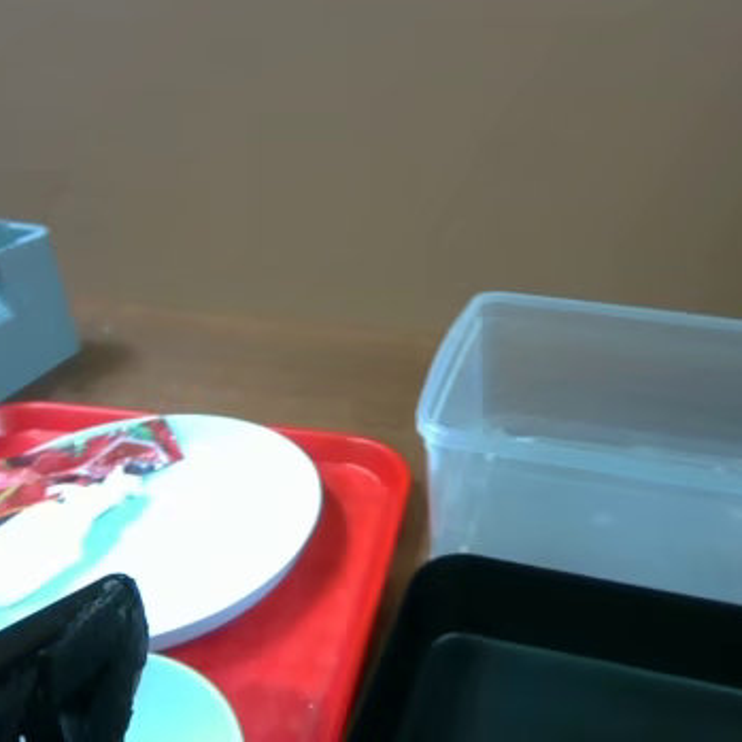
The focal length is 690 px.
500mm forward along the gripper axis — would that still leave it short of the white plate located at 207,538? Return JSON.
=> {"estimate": false}
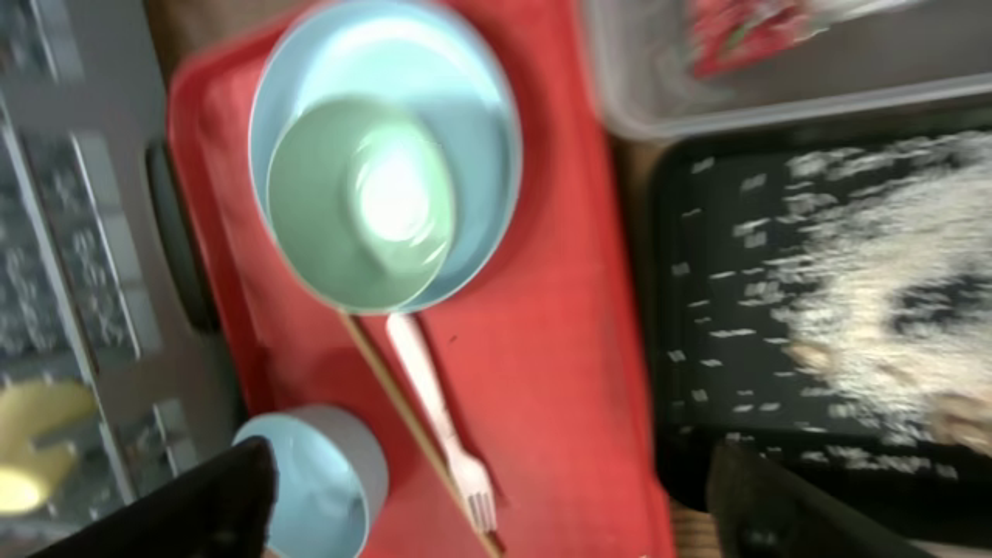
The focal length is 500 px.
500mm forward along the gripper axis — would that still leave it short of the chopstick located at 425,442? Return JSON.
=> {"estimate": false}
